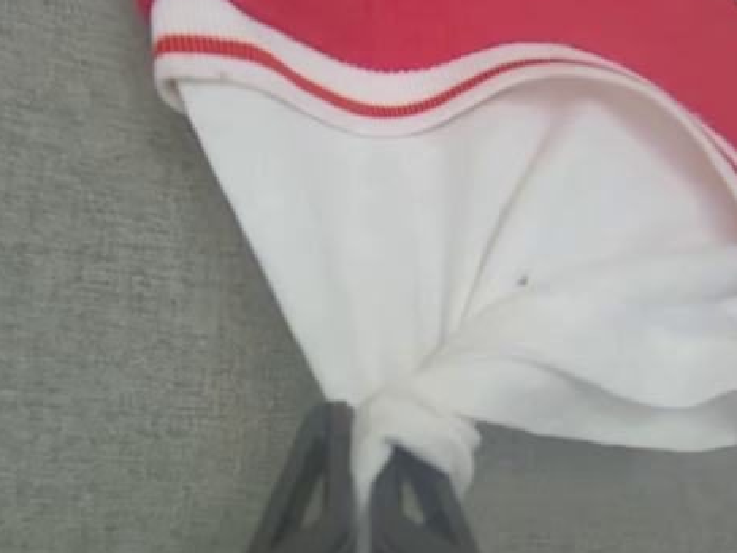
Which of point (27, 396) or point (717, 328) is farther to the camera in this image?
point (717, 328)

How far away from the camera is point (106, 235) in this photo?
14.2 centimetres

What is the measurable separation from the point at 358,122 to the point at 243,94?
2.3 centimetres

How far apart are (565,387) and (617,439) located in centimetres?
1.9

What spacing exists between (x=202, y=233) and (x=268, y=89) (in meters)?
0.030

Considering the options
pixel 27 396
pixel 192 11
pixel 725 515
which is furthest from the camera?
pixel 725 515

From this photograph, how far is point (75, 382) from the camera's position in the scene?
0.433 feet

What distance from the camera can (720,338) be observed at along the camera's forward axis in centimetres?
15.7

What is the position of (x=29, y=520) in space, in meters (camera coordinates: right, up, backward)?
(-0.055, -0.039, -0.123)

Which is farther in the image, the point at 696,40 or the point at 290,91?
the point at 696,40

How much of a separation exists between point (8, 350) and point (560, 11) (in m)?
0.151

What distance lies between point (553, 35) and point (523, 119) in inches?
1.53

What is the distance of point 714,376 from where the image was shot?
6.05 inches

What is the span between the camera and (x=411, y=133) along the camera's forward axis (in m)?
0.162

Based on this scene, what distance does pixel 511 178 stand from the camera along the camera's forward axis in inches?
6.39

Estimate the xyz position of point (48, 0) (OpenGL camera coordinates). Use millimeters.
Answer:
(-60, 51, -152)

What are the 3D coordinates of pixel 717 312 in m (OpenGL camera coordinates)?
(0.073, -0.007, -0.160)

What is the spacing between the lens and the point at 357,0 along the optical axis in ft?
0.581

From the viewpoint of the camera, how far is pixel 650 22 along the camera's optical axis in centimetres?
21.3

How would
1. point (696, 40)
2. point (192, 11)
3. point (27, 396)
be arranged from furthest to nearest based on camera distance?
point (696, 40) → point (192, 11) → point (27, 396)

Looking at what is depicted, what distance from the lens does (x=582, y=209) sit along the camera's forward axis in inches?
6.39

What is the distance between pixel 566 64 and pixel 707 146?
0.036 meters
